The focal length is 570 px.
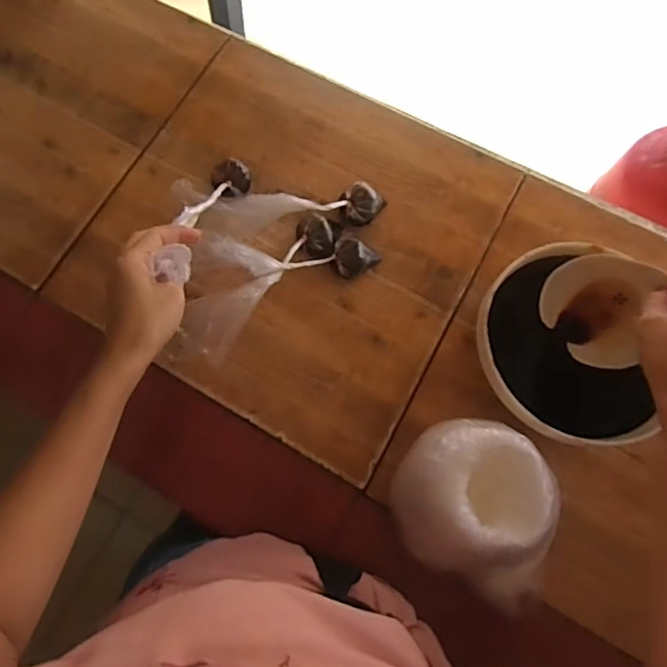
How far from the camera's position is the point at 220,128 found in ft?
2.09

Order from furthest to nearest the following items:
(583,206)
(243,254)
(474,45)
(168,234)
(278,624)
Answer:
1. (474,45)
2. (583,206)
3. (243,254)
4. (168,234)
5. (278,624)

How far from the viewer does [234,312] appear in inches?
21.88

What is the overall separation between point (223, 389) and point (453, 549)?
0.26 meters

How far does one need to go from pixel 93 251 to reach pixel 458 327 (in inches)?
15.95

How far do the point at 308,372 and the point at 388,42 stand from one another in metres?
2.03

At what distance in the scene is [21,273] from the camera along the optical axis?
0.58 meters

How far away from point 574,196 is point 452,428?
1.057ft

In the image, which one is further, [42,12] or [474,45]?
[474,45]

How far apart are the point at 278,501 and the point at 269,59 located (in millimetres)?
508

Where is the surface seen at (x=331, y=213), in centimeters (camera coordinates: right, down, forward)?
(-0.5, -13.3, 60.5)

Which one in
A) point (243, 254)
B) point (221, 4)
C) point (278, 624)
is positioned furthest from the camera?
point (221, 4)

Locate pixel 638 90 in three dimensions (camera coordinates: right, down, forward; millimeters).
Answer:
(1090, -894, 2071)

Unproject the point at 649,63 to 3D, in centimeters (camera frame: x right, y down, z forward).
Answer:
(110.6, -96.8, 202.0)

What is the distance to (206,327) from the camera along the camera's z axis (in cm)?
55.8

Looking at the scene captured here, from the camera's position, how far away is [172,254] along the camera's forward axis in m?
0.47

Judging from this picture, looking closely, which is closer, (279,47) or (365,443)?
(365,443)

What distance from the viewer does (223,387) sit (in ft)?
1.88

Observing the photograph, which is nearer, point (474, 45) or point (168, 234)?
point (168, 234)

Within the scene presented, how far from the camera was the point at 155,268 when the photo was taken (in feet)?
1.51

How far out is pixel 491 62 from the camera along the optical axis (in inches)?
85.82

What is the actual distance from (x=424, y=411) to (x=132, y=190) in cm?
40.2

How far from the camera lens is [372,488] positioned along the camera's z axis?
1.879ft
